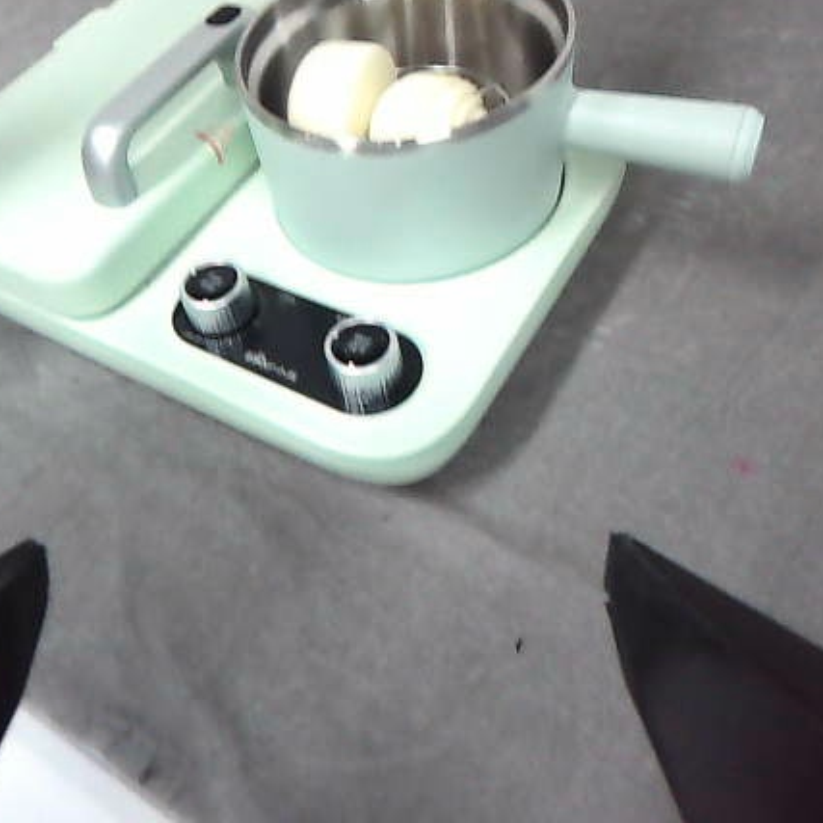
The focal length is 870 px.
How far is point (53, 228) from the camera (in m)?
0.442
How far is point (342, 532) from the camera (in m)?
0.405
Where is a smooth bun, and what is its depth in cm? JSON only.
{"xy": [340, 87], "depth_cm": 41.9}
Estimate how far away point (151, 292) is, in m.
0.446
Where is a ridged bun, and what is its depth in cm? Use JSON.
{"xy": [426, 108], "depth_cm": 40.2}
